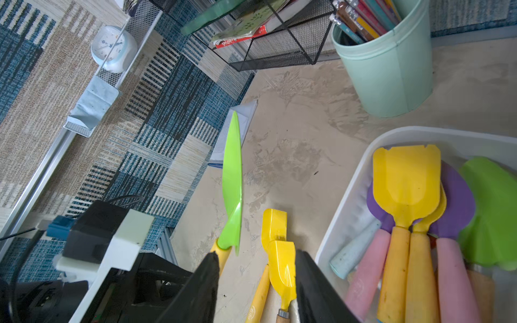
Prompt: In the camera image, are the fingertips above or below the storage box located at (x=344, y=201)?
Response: Below.

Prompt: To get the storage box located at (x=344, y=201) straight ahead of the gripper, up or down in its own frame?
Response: Down.

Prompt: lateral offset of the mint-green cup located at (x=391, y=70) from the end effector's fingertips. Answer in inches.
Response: Right 7.2 inches.

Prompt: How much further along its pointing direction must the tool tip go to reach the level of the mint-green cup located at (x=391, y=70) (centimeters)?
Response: 20.8 centimeters.

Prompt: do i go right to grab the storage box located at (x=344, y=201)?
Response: Yes.

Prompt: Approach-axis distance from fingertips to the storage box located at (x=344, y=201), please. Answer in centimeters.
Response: 14.3 centimeters.

